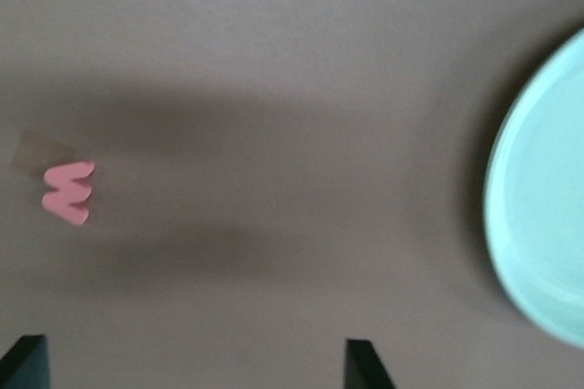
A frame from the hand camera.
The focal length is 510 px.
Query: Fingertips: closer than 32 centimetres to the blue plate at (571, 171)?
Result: yes
